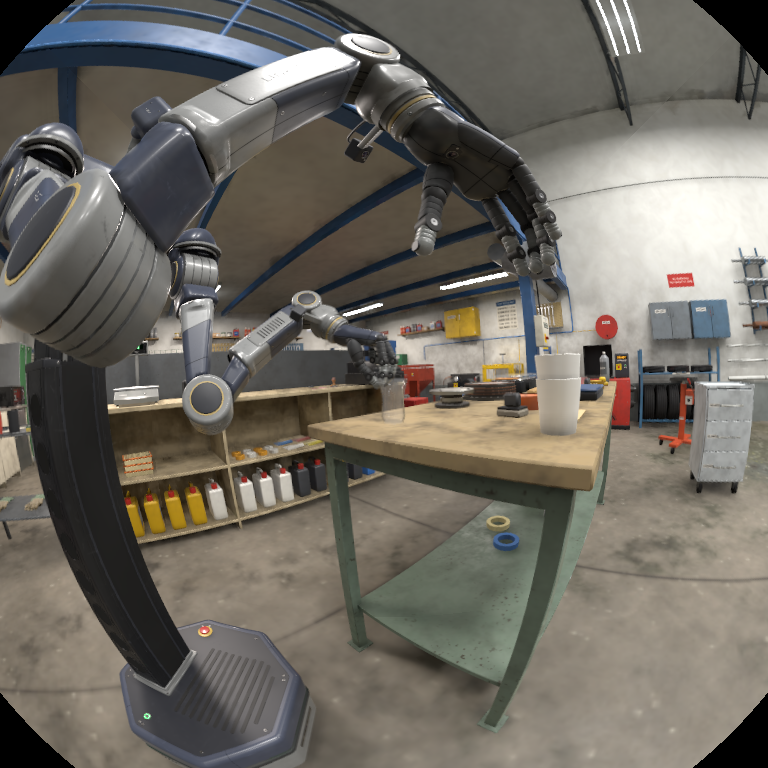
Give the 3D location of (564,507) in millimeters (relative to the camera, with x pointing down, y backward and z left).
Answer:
(175, -342, -256)

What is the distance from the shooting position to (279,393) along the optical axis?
1.891 metres

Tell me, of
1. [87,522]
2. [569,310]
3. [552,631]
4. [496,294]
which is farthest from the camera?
[496,294]

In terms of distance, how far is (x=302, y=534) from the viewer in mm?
1646

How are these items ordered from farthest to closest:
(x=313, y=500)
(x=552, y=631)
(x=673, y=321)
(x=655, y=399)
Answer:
1. (x=655, y=399)
2. (x=673, y=321)
3. (x=313, y=500)
4. (x=552, y=631)

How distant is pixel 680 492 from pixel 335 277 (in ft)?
15.513

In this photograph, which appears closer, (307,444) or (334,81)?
(334,81)

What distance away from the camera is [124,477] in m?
1.225

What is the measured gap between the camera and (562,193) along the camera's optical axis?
13.234 feet

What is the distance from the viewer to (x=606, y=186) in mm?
3391

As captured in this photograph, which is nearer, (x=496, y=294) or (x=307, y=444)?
(x=307, y=444)

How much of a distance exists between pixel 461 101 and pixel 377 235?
13.116 ft

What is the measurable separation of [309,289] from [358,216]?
261.4 centimetres

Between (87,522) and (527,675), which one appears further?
(527,675)

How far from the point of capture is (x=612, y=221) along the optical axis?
11.461 ft

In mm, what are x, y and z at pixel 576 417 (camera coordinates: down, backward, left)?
(60, -456, -347)

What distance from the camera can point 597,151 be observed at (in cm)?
328.4

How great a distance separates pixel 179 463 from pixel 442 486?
187.2cm

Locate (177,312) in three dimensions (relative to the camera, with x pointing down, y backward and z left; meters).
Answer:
(-0.146, -0.493, 0.422)

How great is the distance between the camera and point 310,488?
2110mm

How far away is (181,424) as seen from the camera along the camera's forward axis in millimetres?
1833

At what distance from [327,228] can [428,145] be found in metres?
2.670

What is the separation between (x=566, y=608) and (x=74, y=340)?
57.76 inches
